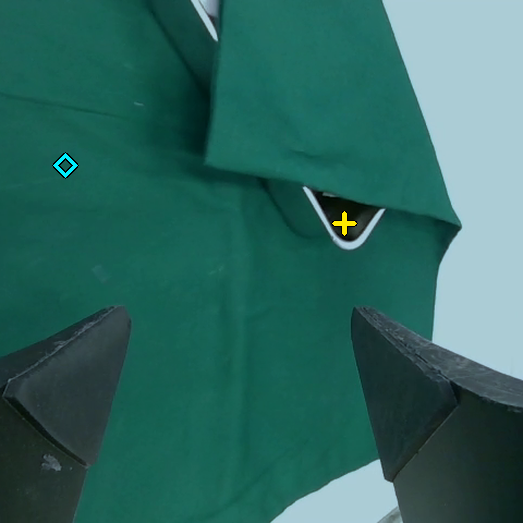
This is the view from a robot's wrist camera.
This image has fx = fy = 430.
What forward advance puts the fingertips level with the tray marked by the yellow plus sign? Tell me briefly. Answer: 0.151m in the pointing direction.
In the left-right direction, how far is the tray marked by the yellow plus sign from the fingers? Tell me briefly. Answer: Something like 0.076m right.
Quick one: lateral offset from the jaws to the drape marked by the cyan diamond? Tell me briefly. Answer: Roughly 0.094m left.
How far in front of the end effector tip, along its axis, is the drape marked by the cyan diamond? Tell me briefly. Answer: Estimated 0.102m.
